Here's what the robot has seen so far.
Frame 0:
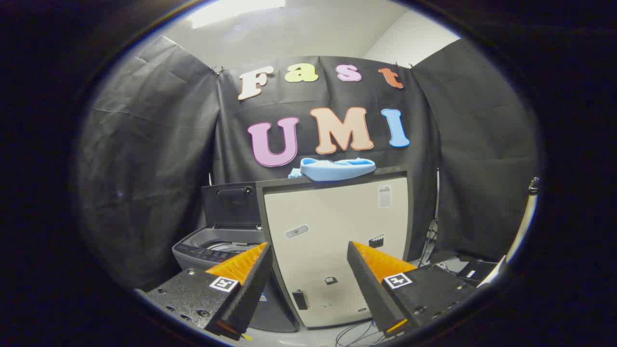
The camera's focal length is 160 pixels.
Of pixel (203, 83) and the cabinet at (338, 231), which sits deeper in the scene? pixel (203, 83)
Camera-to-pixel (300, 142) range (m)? 0.809 m
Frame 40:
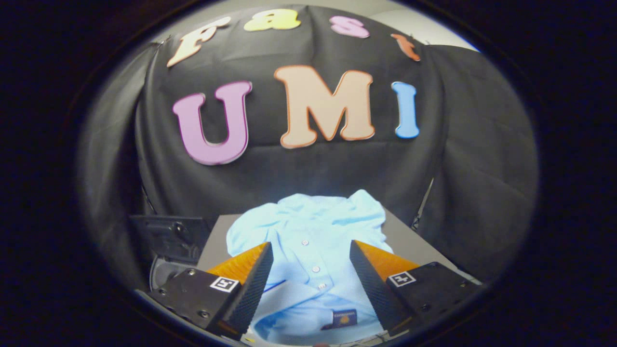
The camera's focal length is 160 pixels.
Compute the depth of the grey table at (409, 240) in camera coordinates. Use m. 0.198 m
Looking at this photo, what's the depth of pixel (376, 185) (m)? 0.606 m
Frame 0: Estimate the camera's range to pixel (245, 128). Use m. 0.827 m
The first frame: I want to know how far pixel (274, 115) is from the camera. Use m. 0.812 m
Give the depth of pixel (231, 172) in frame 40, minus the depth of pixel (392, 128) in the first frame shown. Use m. -0.330 m
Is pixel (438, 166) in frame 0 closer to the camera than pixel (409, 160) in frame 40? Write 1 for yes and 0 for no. 0
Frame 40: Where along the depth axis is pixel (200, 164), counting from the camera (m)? 0.448 m
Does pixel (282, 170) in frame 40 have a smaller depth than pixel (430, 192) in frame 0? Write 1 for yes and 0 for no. 1
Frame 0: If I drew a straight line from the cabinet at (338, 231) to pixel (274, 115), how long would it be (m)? 0.779 m
